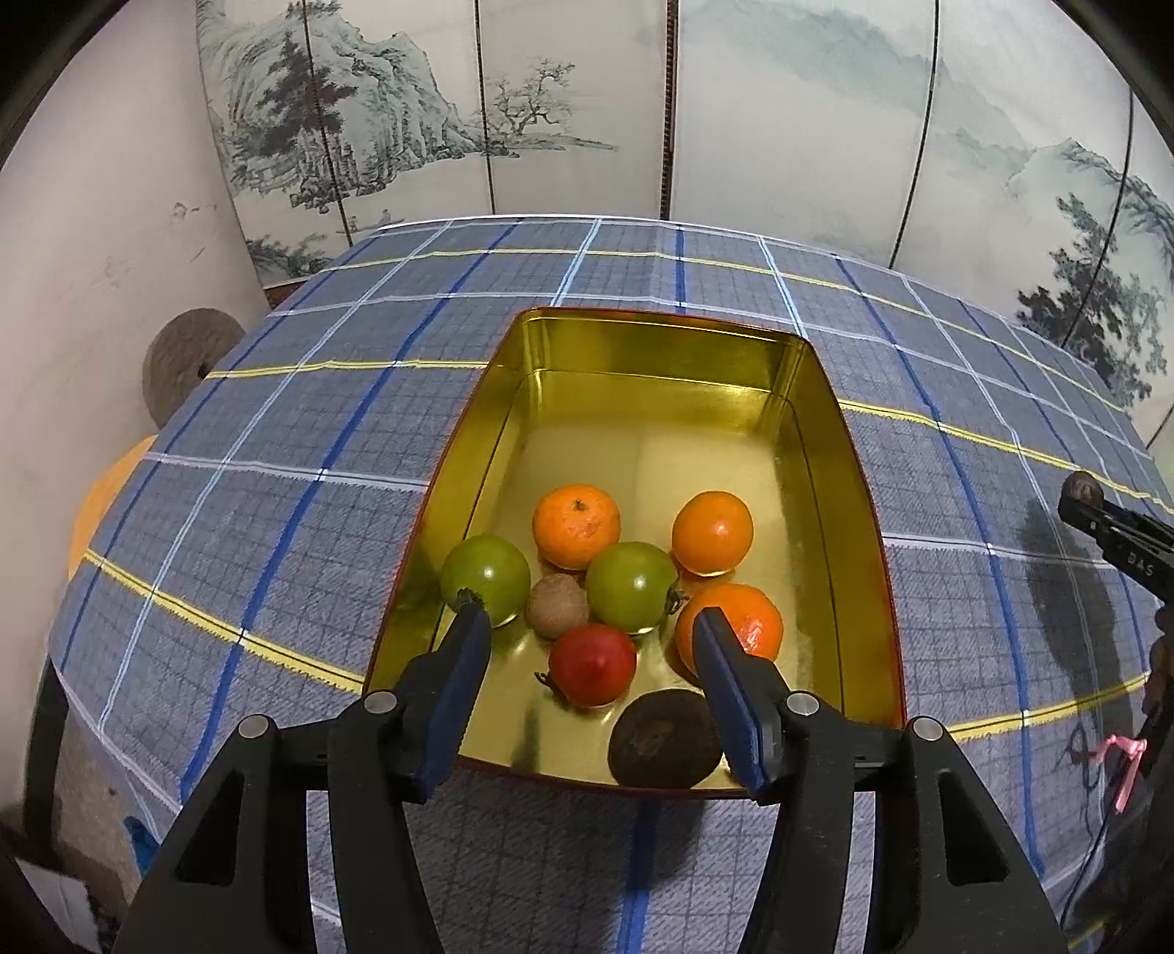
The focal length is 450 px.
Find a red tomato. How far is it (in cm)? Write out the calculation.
Pixel: (593, 660)
Edge pixels: (549, 665), (635, 665)
Span in pixels = 635 - 549 = 86 px
Physical span: about 3.1 cm
Depth = focal length * physical span / span in pixels = 450 * 3.1 / 86 = 16.2 cm
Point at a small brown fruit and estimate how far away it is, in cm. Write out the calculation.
Pixel: (556, 607)
Edge pixels: (528, 619), (584, 590)
Span in pixels = sqrt((584 - 528)^2 + (619 - 590)^2) = 63 px
Physical span: about 2.4 cm
Depth = focal length * physical span / span in pixels = 450 * 2.4 / 63 = 17.1 cm
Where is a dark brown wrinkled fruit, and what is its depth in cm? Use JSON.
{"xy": [666, 743], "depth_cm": 12.8}
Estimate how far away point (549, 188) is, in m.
0.853
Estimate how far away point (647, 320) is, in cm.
24.7
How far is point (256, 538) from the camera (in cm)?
21.0
